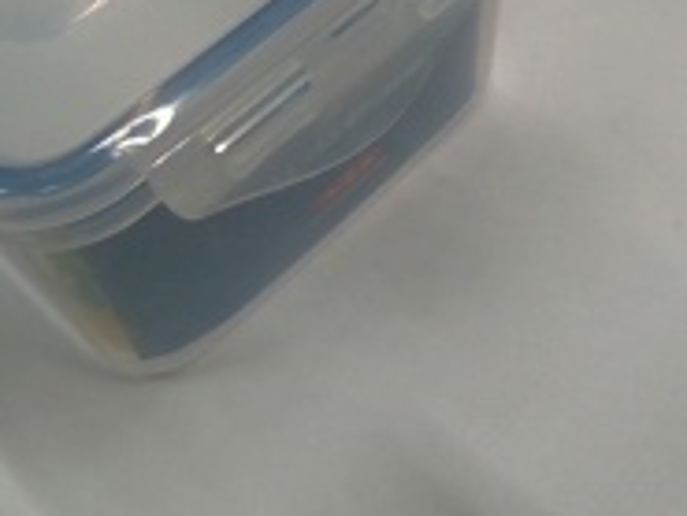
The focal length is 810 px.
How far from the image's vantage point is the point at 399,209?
0.181 m

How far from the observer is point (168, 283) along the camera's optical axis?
0.148 m

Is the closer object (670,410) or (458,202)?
(670,410)

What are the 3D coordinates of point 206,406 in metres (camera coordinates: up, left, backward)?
(-0.029, 0.027, -0.158)

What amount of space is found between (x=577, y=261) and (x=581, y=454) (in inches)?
1.62

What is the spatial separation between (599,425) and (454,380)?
0.087 feet

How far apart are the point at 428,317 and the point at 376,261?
0.017 metres

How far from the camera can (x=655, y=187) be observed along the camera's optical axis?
0.180m

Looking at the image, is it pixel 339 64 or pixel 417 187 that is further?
pixel 417 187

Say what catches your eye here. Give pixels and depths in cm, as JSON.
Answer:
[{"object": "box", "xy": [98, 27], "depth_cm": 12.2}]

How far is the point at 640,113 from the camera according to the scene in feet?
0.627

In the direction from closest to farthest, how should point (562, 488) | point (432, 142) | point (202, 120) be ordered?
point (202, 120), point (562, 488), point (432, 142)

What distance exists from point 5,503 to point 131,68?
8.9 centimetres

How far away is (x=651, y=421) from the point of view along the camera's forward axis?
152mm

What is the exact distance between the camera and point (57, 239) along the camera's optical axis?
113 mm

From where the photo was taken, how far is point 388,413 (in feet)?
0.510

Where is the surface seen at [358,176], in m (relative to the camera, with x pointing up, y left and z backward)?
(0.018, -0.003, -0.175)

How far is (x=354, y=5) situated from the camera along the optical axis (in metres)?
0.130
